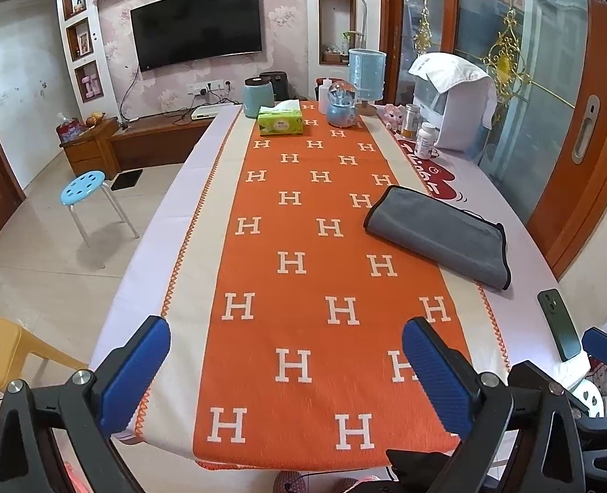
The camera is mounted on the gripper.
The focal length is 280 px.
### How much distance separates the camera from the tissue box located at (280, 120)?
around 75.9cm

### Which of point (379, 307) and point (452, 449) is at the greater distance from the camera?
point (379, 307)

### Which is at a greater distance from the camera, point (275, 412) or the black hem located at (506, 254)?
the black hem located at (506, 254)

